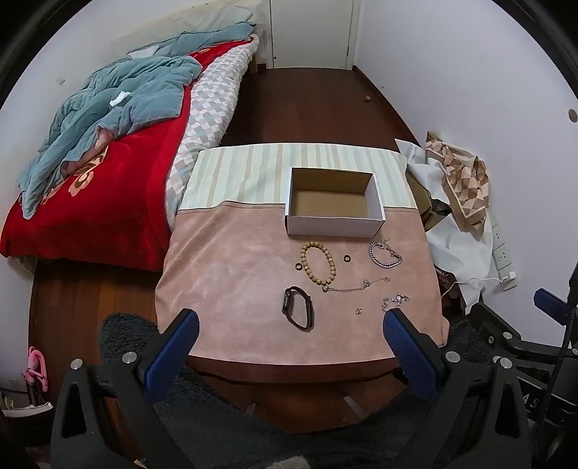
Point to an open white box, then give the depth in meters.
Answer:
(335,201), 0.480 meters

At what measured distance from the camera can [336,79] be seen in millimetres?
1703

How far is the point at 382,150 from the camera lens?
1.865ft

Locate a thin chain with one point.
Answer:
[350, 290]

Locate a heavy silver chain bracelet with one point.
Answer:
(383,253)

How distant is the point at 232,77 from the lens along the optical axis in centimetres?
83.4

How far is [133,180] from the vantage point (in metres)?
0.449

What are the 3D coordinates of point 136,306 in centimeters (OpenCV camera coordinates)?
(-69.6, 27.9, 79.6)

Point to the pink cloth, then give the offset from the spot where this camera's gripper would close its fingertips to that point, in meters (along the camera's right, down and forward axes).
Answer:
[231, 274], offset (-0.113, 0.020, 0.280)

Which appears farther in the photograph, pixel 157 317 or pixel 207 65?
pixel 207 65

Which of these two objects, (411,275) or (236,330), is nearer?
(236,330)

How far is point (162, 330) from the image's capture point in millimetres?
354

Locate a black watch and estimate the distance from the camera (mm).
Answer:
(297, 308), 384 mm

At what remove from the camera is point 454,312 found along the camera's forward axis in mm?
764

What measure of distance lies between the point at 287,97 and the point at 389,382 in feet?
6.386

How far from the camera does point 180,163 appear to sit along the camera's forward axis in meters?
0.503

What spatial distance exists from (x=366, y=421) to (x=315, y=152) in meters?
0.628

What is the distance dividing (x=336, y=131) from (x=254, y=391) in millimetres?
1485

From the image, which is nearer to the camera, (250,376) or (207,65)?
(250,376)

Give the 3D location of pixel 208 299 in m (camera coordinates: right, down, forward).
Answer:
(-0.153, 0.102, 0.388)

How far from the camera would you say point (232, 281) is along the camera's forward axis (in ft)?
1.325

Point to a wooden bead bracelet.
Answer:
(318, 263)

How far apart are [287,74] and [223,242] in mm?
2158
